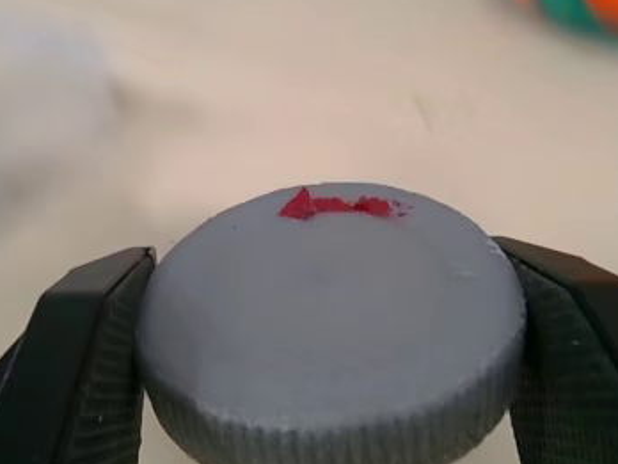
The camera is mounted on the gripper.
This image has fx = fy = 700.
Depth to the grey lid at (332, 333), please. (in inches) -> Depth: 3.1in.
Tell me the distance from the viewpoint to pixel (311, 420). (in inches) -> Its depth is about 2.7in.
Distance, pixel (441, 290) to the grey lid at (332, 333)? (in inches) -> roughly 0.6in
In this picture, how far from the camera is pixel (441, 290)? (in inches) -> I'd say 3.3in.
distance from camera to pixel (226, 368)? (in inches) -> Maybe 3.0in.
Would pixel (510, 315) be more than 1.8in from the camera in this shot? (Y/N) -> Y.
